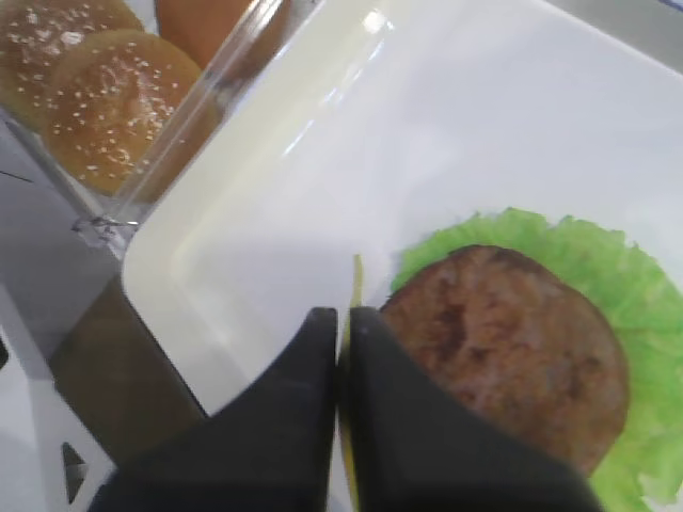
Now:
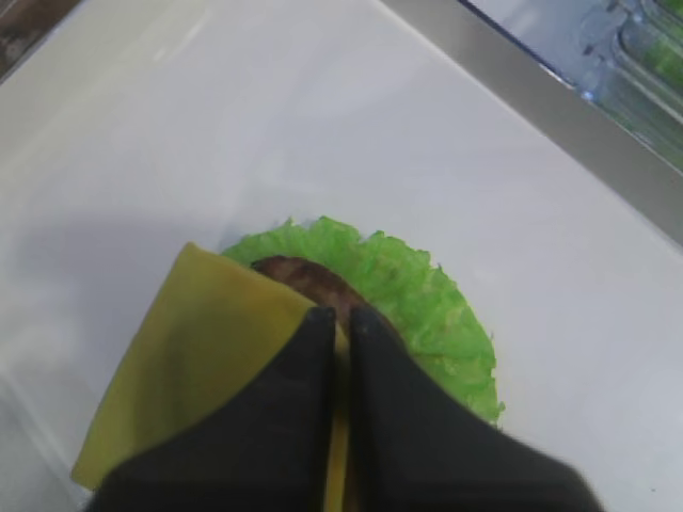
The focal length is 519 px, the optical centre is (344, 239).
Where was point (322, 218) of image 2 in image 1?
[508, 209]
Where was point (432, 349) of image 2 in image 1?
[634, 324]
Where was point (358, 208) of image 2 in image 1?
[538, 197]
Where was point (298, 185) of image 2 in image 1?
[476, 181]
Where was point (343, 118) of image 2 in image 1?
[515, 115]
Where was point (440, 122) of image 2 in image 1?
[617, 105]
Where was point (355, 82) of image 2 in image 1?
[525, 80]
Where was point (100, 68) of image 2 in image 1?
[295, 102]
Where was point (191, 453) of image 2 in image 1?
on the gripper
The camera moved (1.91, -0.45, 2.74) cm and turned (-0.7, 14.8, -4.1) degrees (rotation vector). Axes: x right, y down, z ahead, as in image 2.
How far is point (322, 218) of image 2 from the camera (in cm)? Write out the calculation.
Same point in image 1: (508, 209)
Lens distortion: small
Corrected for the turn = (508, 209) rotated by (0.7, -14.8, 4.1) degrees = (371, 211)
Shift in x = 371 - 322 = 49 px
Pixels from centre = 371 - 344 = 27 px
Depth = (focal length * move right - pixels from centre * move ahead) / shift = (519 * 1.91 - 27 * 2.74) / 49 = (991.29 - 73.98) / 49 = 917.31 / 49 = 18.7 cm
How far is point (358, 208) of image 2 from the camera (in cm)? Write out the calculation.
Same point in image 1: (538, 197)
Lens distortion: small
Corrected for the turn = (538, 197) rotated by (0.7, -14.8, 4.1) degrees = (398, 202)
Shift in x = 398 - 358 = 40 px
Pixels from centre = 398 - 344 = 54 px
Depth = (focal length * move right - pixels from centre * move ahead) / shift = (519 * 1.91 - 54 * 2.74) / 40 = (991.29 - 147.96) / 40 = 843.33 / 40 = 21.1 cm
